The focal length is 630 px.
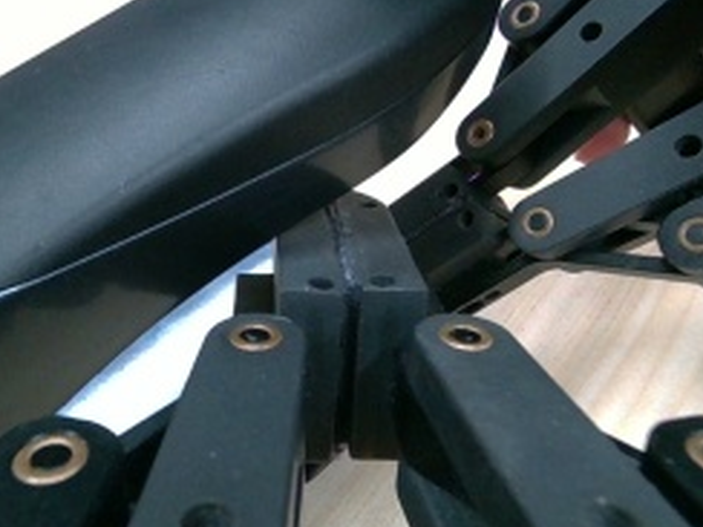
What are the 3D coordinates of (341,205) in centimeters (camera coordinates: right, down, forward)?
(-0.2, -1.0, 11.4)

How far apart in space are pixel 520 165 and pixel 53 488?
10.1 centimetres

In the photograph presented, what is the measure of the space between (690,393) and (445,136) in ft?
0.331

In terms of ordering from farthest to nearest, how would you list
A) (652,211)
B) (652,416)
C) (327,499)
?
(652,416) → (327,499) → (652,211)

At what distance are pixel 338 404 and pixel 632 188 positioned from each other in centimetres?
5.8

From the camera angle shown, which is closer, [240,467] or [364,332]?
[240,467]

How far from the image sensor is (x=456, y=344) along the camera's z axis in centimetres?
7.3

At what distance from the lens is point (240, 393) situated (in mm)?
63

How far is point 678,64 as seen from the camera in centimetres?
11.5

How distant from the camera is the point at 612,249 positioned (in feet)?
0.364

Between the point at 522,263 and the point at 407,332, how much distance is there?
47mm

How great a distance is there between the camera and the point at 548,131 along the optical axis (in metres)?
0.120

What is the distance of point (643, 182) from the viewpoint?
10.2cm

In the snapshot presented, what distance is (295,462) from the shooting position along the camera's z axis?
55 millimetres

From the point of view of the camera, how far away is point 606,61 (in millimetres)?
109

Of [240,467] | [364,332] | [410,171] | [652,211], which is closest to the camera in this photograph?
[240,467]

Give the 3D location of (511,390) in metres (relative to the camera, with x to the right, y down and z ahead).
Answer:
(0.016, 0.012, 0.064)

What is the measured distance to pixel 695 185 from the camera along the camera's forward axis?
99 mm

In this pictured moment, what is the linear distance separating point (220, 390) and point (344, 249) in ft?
0.120

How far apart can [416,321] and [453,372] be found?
1.5 cm

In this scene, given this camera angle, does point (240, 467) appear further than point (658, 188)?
No

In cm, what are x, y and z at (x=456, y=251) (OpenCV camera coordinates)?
(2.0, -0.2, 12.4)

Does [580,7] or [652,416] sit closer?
[580,7]
